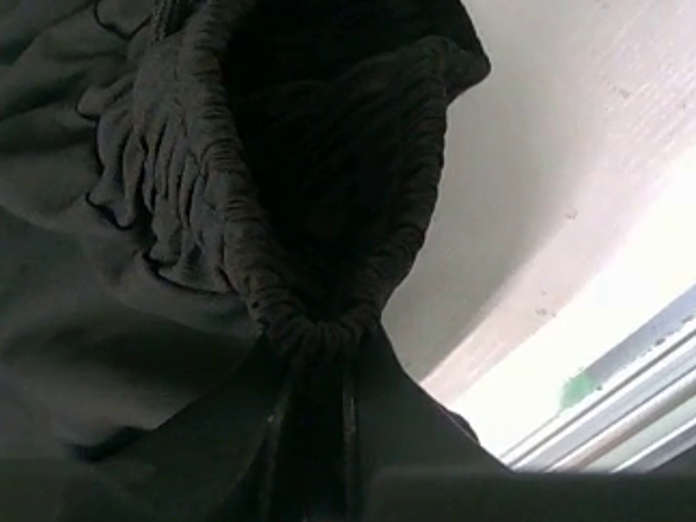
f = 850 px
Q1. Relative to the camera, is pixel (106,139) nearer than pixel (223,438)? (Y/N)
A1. N

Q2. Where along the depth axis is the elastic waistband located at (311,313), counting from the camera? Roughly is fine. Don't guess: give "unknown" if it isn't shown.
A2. I'd estimate 13 cm.

